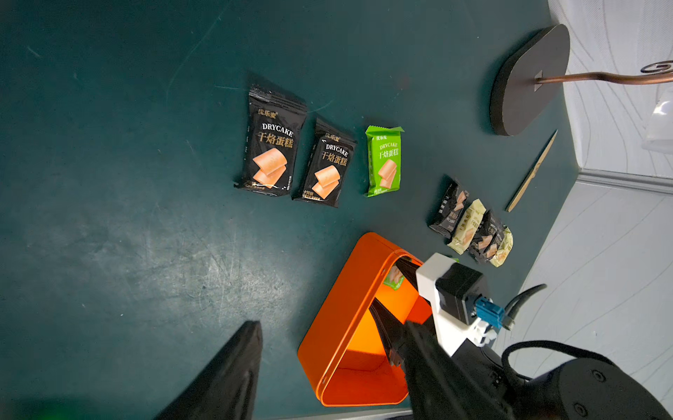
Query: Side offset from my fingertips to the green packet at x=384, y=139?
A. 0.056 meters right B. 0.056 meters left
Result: A
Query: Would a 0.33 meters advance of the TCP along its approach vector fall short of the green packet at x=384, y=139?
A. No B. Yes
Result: A
